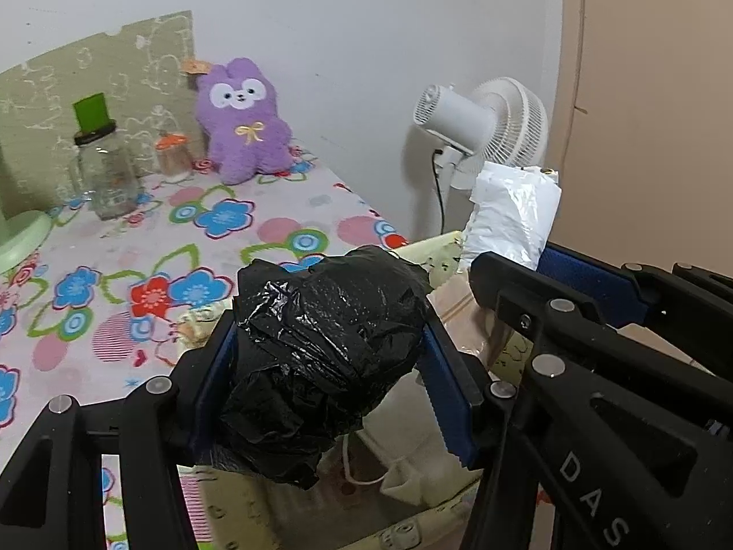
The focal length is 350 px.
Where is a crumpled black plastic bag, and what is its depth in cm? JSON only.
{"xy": [325, 354], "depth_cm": 8.6}
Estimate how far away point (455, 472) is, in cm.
12.4
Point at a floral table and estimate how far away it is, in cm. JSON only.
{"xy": [95, 285], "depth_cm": 35.1}
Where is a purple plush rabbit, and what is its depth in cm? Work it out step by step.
Position in the image: (244, 124)
Edges: (204, 133), (278, 110)
Apparent span = √((278 - 204)² + (133 - 110)²) = 77 px
True span ≈ 12.5 cm
Distance = focal length × true span / apparent span = 350 × 12.5 / 77 = 56.8 cm
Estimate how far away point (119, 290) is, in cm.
34.5
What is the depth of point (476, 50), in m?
0.78
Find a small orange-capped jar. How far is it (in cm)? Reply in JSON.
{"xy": [173, 156], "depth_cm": 53.2}
